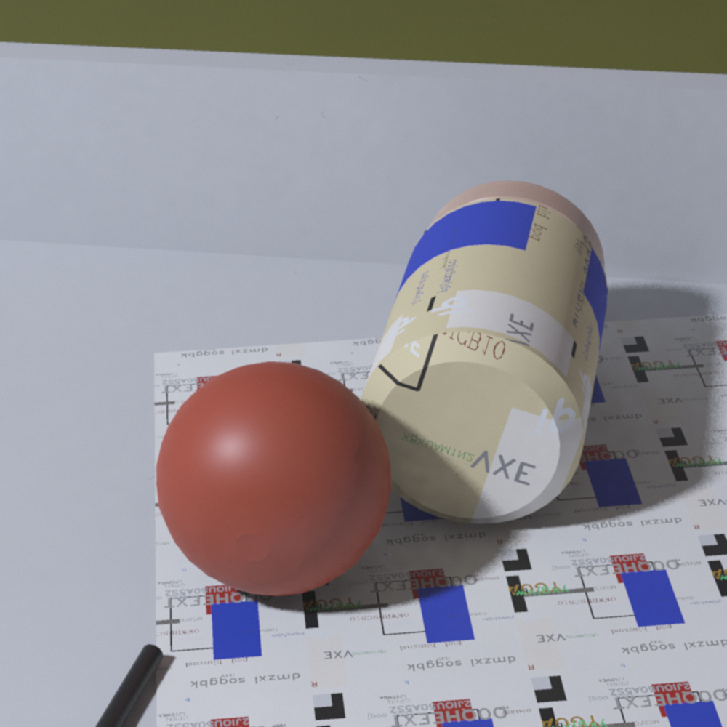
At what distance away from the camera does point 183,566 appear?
1.947ft

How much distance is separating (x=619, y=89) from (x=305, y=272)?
129mm

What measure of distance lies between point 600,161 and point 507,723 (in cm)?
24.4

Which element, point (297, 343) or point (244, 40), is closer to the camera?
point (297, 343)

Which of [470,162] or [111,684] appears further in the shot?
[470,162]

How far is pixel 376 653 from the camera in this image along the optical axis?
55.8cm

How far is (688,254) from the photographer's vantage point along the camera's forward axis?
2.374 ft

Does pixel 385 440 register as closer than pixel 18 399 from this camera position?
Yes

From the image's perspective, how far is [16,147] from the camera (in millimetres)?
750

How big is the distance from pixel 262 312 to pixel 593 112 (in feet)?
0.428

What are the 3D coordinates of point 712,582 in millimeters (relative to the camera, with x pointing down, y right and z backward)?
(60, 96, -580)

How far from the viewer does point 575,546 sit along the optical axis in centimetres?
59.7

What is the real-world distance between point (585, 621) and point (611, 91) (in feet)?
0.682

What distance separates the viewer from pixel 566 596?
22.71 inches

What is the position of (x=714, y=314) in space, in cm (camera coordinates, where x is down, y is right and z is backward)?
(-1.7, 11.8, -70.9)

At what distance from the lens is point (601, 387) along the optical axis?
0.671 meters

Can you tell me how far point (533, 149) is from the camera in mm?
714
